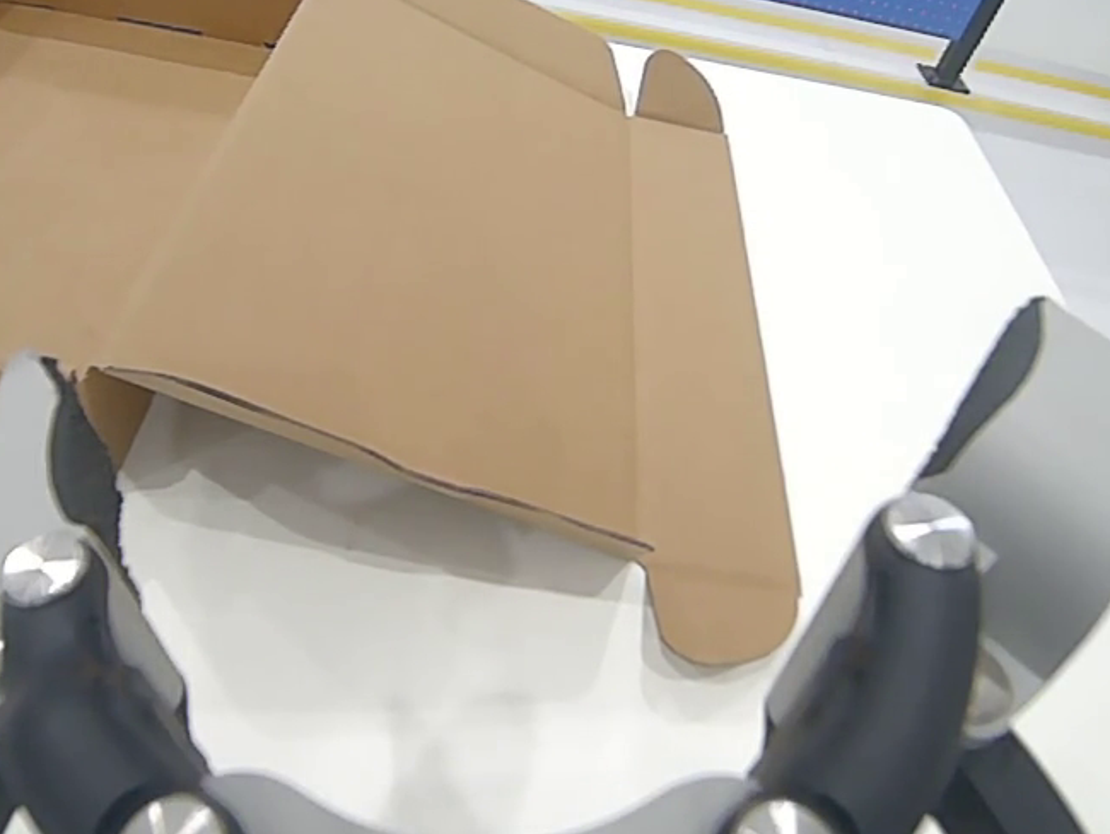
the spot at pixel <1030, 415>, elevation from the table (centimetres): 22
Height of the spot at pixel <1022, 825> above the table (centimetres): 21
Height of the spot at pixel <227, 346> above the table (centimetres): 6
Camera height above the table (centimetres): 28
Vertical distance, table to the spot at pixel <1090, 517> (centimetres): 22
